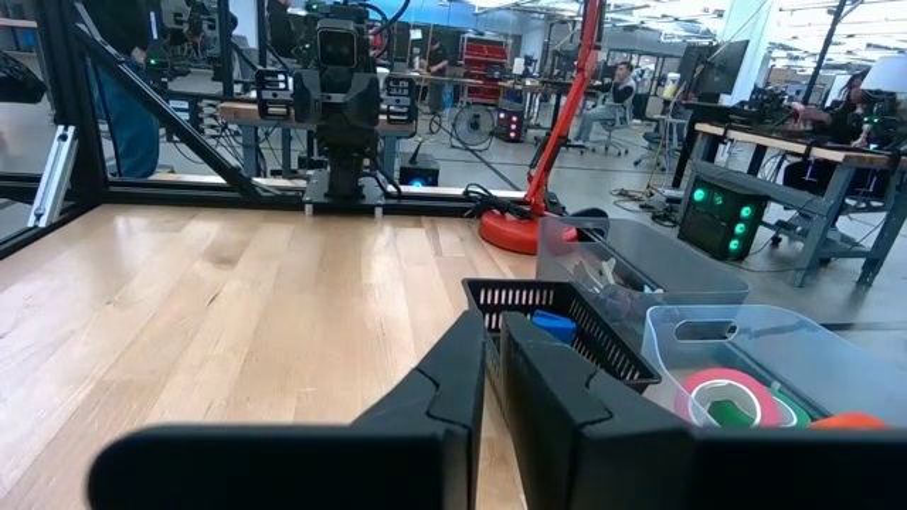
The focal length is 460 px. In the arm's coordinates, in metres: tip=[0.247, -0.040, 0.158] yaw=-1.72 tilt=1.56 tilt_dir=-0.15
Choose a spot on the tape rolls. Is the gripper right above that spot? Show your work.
Tape rolls: at (737, 397)
Where the gripper would land: below the picture
Error right in the picture ≈ 0.199 m
Error up in the picture ≈ 0.162 m
Picture right, in the arm's axes = (cos(yaw), sin(yaw)) = (cos(-1.72), sin(-1.72)) = (-0.149, -0.989)
Picture up, in the arm's axes = (-sin(yaw), cos(yaw)) = (0.989, -0.149)
Move = error right * picture right + error up * picture up = 0.199 * (-0.149, -0.989) + 0.162 * (0.989, -0.149) = (0.131, -0.221) m
New position = tip + move = (0.247, -0.040) + (0.131, -0.221) = (0.378, -0.261) m
Distance to move = sqrt(0.131^2 + (-0.221)^2) = 0.257 m
Lined up (within 0.02 m)? 0.257 >= 0.02, so no
